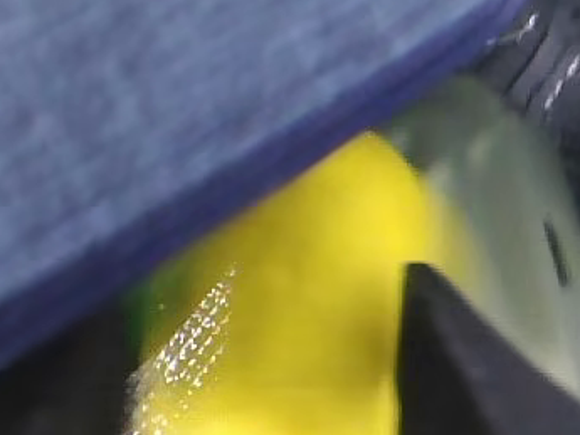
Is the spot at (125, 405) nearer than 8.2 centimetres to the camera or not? no
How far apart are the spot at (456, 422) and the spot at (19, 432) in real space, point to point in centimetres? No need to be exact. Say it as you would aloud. four centimetres
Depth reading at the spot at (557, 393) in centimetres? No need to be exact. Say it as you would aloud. nine centimetres
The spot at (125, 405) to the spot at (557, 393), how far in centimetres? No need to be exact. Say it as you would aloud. six centimetres
